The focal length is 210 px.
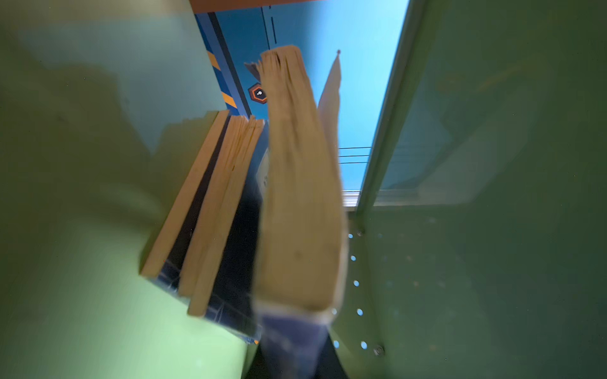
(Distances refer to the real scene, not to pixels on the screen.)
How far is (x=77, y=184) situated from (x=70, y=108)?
0.075ft

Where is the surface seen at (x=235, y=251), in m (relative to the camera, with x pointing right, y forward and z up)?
(-0.040, 0.123, -0.033)

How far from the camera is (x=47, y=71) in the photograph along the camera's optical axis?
0.06m

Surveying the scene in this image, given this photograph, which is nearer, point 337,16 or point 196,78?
point 196,78

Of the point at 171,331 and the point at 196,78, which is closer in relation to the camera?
the point at 171,331

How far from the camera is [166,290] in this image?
4.11 inches

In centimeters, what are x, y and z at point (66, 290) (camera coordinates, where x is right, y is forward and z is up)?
(-7.5, 6.5, -3.0)

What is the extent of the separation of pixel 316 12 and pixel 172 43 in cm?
24.1

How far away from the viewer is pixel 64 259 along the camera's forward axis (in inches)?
2.53

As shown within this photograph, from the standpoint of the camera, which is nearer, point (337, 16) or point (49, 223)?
point (49, 223)

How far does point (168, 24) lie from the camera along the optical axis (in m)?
0.11

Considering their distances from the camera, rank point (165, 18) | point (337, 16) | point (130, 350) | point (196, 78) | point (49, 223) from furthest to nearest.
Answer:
1. point (337, 16)
2. point (196, 78)
3. point (165, 18)
4. point (130, 350)
5. point (49, 223)

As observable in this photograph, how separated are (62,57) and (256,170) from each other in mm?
103

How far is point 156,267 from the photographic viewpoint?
95mm

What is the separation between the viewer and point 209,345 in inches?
6.06

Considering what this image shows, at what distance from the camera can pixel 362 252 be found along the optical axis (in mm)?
295

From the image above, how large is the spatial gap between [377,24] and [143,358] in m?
0.40

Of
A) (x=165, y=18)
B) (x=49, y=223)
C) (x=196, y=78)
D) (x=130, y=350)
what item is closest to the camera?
(x=49, y=223)

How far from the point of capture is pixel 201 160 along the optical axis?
0.14 meters

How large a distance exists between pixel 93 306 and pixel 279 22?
34.2 cm

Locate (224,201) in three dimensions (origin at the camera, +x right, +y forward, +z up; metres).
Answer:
(-0.048, 0.126, -0.006)

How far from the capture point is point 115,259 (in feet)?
0.27
